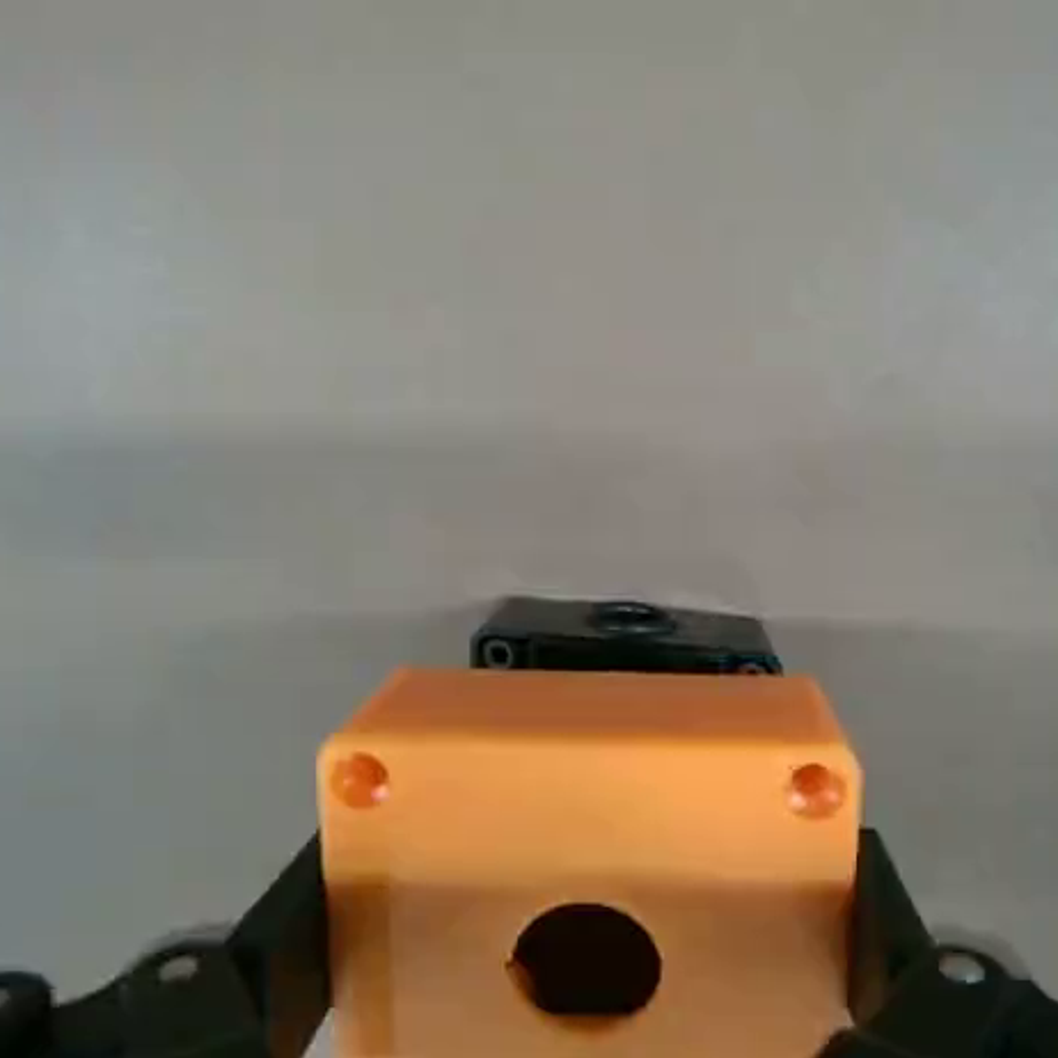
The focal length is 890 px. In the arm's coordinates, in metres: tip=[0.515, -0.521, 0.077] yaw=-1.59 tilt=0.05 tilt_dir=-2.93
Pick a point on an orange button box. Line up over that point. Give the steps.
Orange button box: at (589, 885)
Where the gripper would land: (602, 850)
Error right in the image ≈ 0.000 m
Error up in the image ≈ 0.010 m (measured in the arm's xy plane; from this camera angle, the point appears below the landing spot)
Image right, in the arm's axes = (cos(yaw), sin(yaw)) = (cos(-1.59), sin(-1.59)) = (-0.019, -1.000)
Image up, in the arm's axes = (-sin(yaw), cos(yaw)) = (1.000, -0.019)
Move = error right · image right + error up · image up = 0.000 · (-0.019, -1.000) + 0.010 · (1.000, -0.019) = (0.010, 0.000) m
Goal = tip + move = (0.515, -0.521) + (0.010, 0.000) = (0.525, -0.521) m
Distance to move = √(0.010² + 0.000²) = 0.010 m
Lined up to begin with (within 0.02 m)? 0.010 < 0.02, so yes
